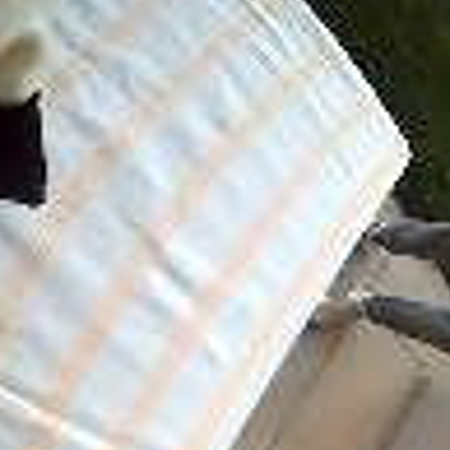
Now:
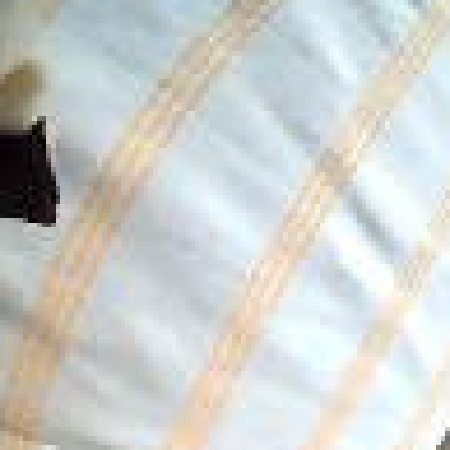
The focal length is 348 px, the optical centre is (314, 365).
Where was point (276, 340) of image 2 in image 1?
[115, 338]
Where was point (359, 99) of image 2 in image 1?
[170, 202]
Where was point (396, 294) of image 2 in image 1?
[194, 314]
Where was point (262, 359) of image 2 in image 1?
[108, 348]
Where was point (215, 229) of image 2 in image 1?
[84, 276]
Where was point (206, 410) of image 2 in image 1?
[75, 372]
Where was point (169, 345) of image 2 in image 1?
[57, 334]
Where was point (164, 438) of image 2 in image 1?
[52, 385]
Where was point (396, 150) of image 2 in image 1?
[195, 229]
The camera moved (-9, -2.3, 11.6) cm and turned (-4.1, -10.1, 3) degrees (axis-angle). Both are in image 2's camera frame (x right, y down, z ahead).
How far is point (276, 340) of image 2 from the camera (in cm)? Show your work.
In image 1: (115, 338)
Lens distortion: too large to triangulate
Depth ~ 14.2 cm
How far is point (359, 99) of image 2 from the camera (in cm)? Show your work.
In image 1: (170, 202)
Lens distortion: too large to triangulate
Depth ~ 12.1 cm
